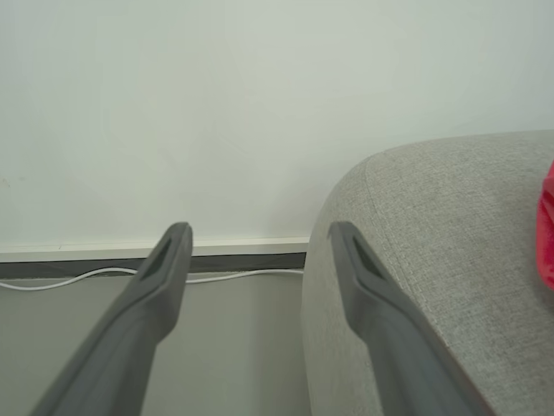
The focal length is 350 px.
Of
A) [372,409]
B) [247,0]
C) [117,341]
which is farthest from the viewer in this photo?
[247,0]

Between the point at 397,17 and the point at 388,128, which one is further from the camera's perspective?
the point at 388,128

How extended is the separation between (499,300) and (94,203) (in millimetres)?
484

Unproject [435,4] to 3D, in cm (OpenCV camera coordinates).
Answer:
(15.9, -20.4, 36.3)

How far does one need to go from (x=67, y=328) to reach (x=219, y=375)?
0.234m

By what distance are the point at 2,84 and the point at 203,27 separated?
24.2cm

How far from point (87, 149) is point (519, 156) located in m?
0.446

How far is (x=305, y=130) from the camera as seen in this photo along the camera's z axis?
17.44 inches

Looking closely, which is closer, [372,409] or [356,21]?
[372,409]

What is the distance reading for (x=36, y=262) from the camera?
54.0 cm

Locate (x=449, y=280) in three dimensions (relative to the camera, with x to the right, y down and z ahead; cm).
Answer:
(8.6, 3.6, 18.5)

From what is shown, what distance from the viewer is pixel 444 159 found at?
0.261 m

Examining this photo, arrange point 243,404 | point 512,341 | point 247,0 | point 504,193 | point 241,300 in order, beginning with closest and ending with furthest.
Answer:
point 512,341
point 504,193
point 247,0
point 243,404
point 241,300

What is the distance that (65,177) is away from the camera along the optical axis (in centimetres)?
45.9

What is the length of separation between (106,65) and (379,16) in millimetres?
295

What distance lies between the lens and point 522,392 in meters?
0.140

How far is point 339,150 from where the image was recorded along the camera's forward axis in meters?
0.464

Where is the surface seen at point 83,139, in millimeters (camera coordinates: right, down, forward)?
(-242, -86, 428)

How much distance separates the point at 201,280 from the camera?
54.8cm

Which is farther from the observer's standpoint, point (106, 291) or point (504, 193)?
point (106, 291)

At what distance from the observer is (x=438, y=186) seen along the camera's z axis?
237 mm

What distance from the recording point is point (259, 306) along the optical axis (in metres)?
0.518

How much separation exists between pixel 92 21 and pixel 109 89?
2.80 inches
